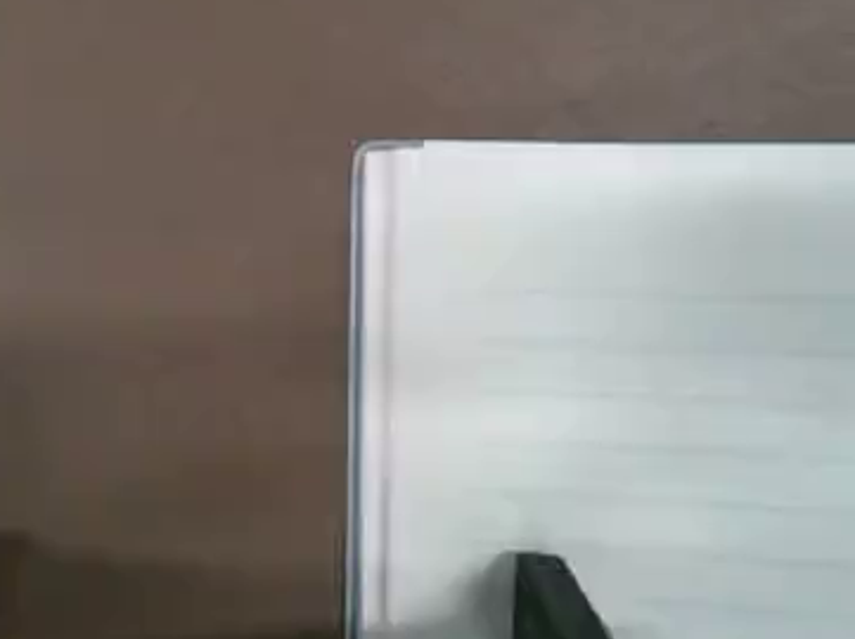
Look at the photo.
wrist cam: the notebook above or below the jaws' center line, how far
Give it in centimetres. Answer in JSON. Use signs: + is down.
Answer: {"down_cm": -3}
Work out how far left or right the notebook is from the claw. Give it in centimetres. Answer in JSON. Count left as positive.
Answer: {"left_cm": -8}
